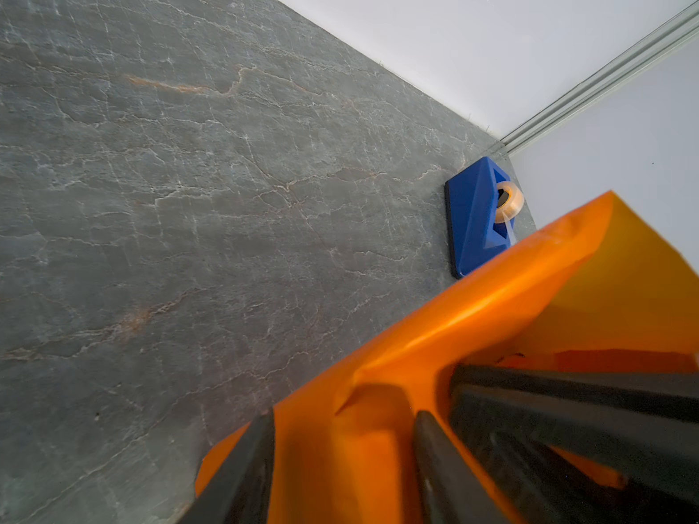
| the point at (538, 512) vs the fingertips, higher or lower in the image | lower |
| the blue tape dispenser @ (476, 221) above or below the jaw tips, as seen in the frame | above |
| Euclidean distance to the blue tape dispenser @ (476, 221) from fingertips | 344 mm |
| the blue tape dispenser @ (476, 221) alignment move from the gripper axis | right by 179 mm and down by 37 mm |
